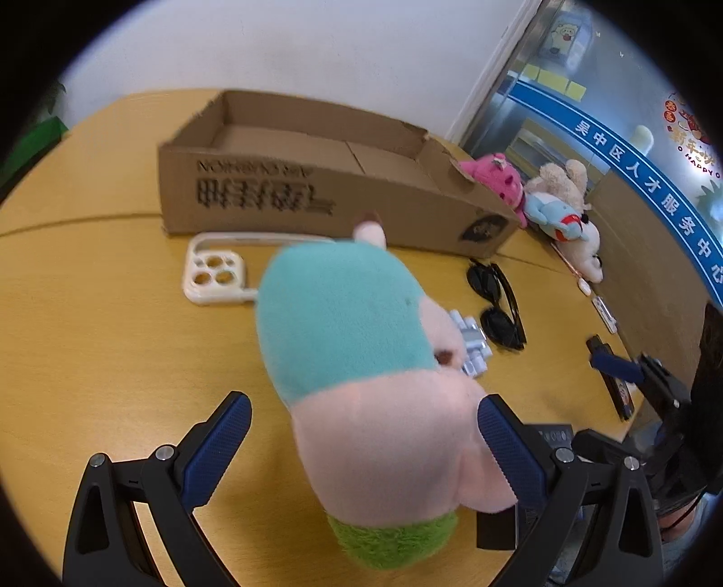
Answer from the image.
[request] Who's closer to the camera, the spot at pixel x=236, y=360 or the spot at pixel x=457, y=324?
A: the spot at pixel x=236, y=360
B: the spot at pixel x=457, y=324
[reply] A
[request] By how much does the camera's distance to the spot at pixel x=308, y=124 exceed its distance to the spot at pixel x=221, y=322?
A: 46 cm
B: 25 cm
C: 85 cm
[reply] B
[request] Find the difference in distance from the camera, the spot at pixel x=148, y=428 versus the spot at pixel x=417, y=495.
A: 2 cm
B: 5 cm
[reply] A
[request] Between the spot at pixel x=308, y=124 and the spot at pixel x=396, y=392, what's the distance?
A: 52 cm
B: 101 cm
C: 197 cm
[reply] A
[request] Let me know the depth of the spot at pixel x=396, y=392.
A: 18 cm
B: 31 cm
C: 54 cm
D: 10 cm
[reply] D
